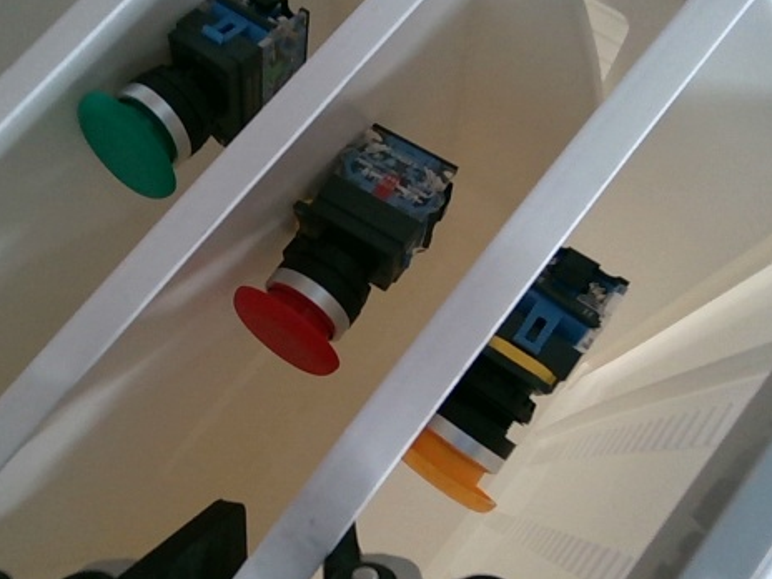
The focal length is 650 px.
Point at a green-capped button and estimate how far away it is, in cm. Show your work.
Location: (125, 135)
Edge pixels: (85, 96), (175, 186)
Apparent size = √((175 - 85)² + (186 - 96)²) = 127 px
Actual size ≈ 3.8 cm
Distance from the camera = focal length · actual size / apparent size = 650 · 3.8 / 127 = 19.4 cm
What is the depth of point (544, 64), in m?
0.216
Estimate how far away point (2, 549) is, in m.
0.177
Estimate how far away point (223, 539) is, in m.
0.143
